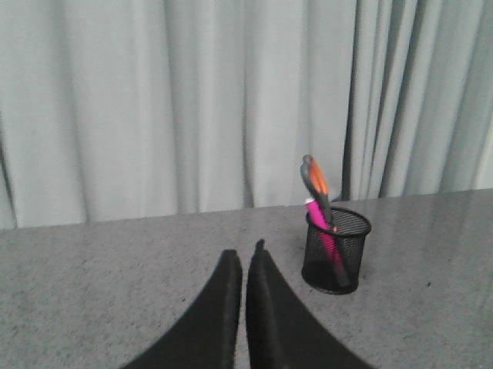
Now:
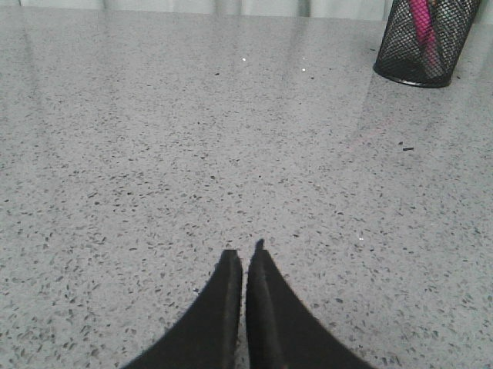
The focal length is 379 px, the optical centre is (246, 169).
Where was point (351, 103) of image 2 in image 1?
hidden
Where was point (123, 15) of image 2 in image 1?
[103, 229]
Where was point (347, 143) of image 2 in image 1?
out of view
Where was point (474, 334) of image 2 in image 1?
out of view
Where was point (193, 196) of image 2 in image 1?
out of view
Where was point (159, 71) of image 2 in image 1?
[137, 302]
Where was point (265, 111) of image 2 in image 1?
hidden
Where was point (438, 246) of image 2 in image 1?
out of view
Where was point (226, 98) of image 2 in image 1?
hidden
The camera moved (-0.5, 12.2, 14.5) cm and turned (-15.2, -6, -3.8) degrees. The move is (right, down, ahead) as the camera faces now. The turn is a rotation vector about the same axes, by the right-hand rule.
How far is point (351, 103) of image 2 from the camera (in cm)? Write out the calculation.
Same point in image 1: hidden, so can't triangulate
Depth by eye ≈ 34.2 cm
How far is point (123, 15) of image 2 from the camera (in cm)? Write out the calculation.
Same point in image 1: (103, 229)
Lens distortion: small
With the camera's turn undone = (103, 229) rotated by (15.2, 6, 3.8) degrees = (147, 119)
Disparity in y = 119 - 15 = 104 px
Pixels from centre = 119 - 169 = -50 px
Depth = (focal length · move down - pixels from centre · move ahead) / disparity = (379 · 12.2 - (-50) · 14.5) / 104 = (4623.8 - (-725)) / 104 = 5348.8 / 104 = 51.4 cm
